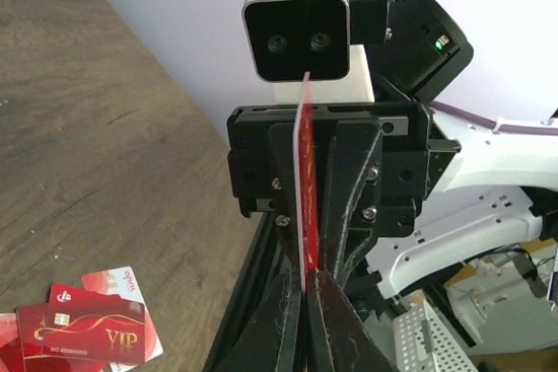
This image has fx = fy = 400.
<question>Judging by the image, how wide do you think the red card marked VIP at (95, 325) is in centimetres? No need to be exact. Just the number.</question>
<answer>5</answer>
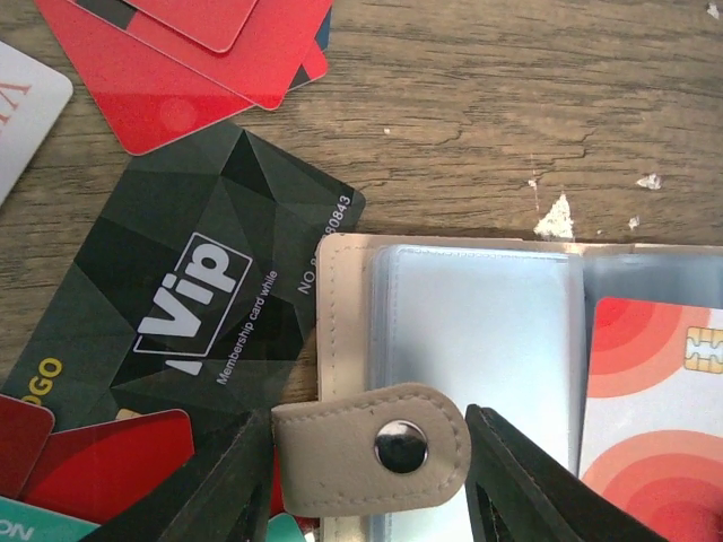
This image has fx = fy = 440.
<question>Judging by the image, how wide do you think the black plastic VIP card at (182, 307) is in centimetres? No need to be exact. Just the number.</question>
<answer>5</answer>
